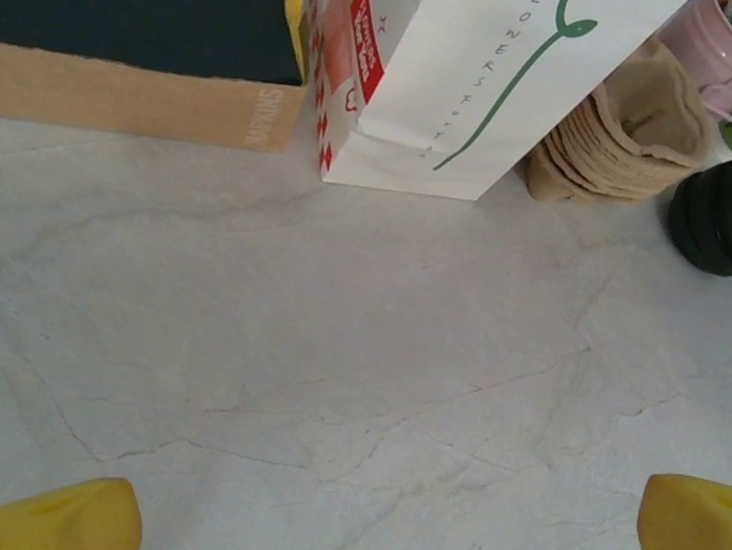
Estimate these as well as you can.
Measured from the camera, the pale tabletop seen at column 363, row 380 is 297 mm away.
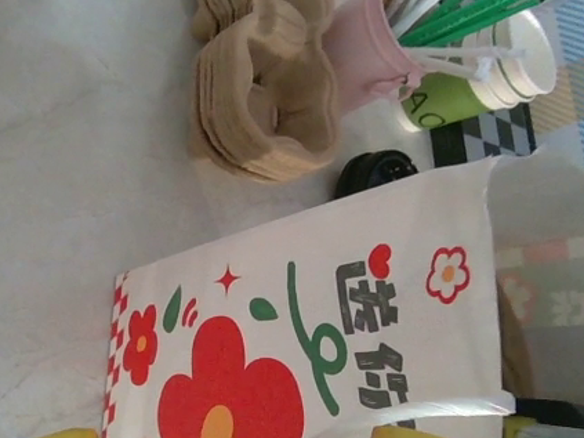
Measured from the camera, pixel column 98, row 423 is 324 mm away.
